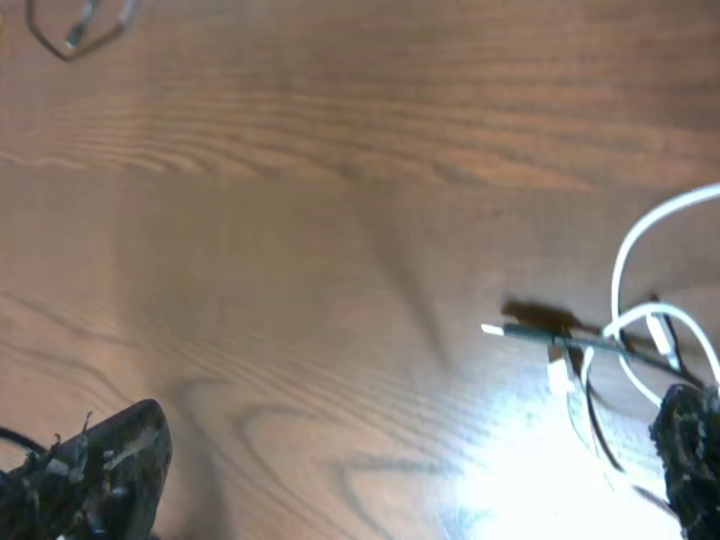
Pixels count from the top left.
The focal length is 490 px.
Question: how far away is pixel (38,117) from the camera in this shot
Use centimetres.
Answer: ~66.8 cm.

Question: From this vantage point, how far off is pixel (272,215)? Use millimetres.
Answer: ~402 mm.

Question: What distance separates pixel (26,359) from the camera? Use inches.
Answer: ~27.4 in.

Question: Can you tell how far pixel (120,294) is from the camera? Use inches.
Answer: ~21.5 in.

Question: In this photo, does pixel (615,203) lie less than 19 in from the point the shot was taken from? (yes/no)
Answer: Yes.

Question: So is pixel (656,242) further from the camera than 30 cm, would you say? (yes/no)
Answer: No.

